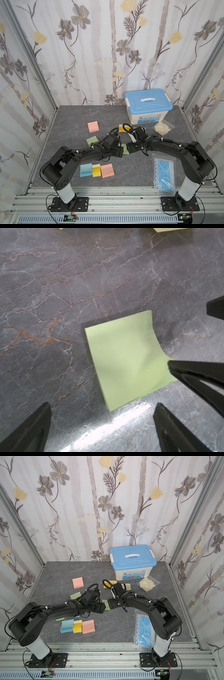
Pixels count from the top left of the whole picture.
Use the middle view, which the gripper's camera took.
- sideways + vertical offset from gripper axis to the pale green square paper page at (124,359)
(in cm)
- Right 2.5 centimeters, up 1.1 centimeters
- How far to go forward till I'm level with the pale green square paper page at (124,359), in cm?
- 4.5 centimeters
